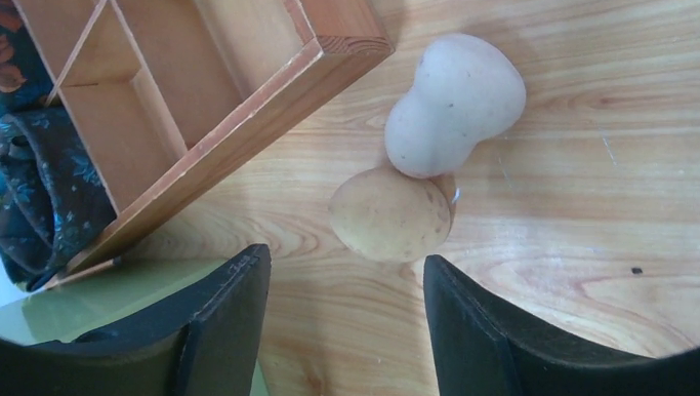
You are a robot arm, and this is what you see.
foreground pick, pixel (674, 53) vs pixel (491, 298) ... Pixel (491, 298).
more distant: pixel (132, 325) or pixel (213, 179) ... Pixel (213, 179).
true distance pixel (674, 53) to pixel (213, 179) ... 212 mm.
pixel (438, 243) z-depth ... 188 mm.
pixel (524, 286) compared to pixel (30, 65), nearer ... Pixel (524, 286).
